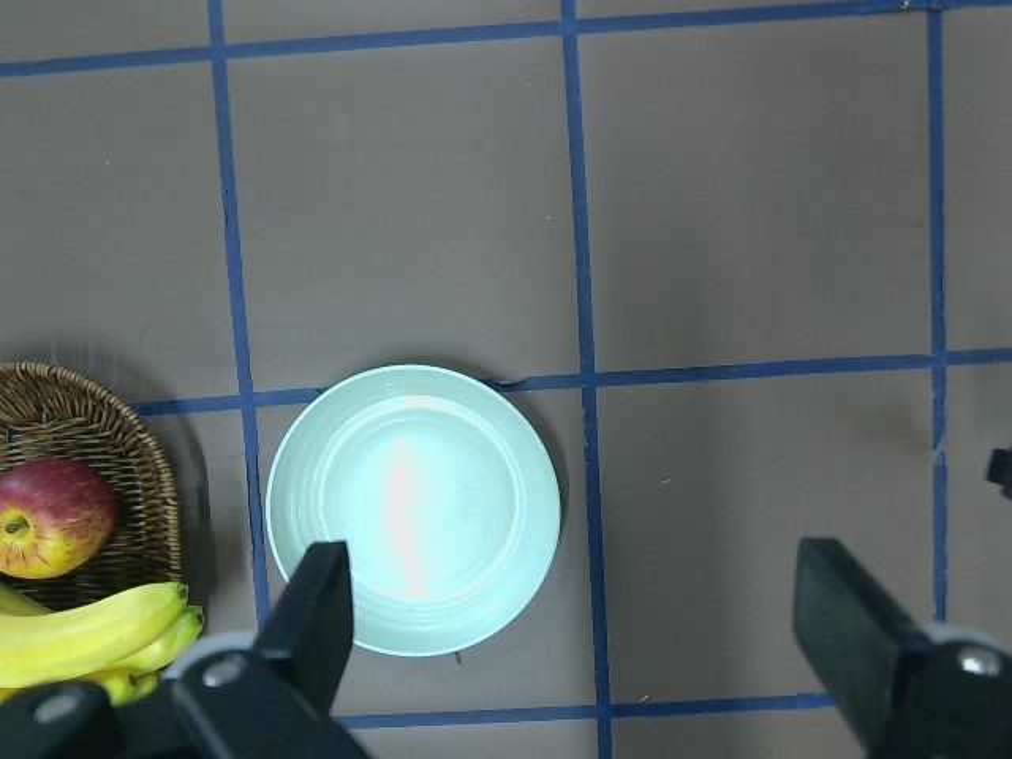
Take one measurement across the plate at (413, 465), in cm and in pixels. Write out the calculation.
Physical span ~ 19.9 cm
Edges: (306, 407), (525, 606)
Span in the image = sqrt((525 - 306)**2 + (606 - 407)**2) = 296 px
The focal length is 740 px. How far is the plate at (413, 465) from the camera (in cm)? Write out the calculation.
Depth = focal length * physical span / span in the image = 740 * 19.9 / 296 = 49.7 cm
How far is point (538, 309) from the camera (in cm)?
50.8
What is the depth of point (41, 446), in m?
0.51
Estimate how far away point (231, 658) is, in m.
0.10
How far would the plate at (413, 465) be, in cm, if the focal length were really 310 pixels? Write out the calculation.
Depth = focal length * physical span / span in the image = 310 * 19.9 / 296 = 20.8 cm
